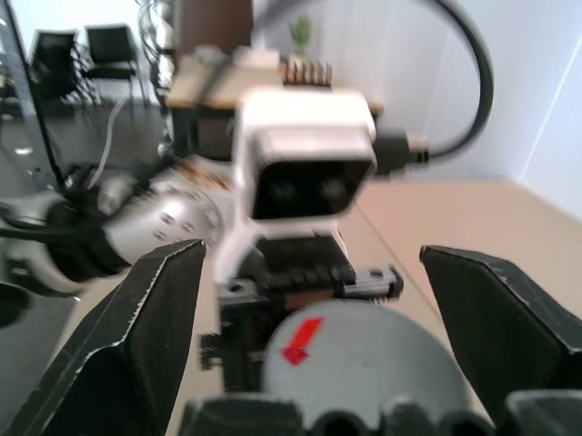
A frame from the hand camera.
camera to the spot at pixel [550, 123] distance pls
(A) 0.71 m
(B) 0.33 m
A
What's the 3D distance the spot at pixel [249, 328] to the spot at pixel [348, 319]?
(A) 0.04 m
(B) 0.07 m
A
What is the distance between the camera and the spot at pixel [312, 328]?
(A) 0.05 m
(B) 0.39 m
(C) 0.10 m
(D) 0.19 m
C
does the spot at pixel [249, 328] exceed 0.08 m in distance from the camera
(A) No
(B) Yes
B
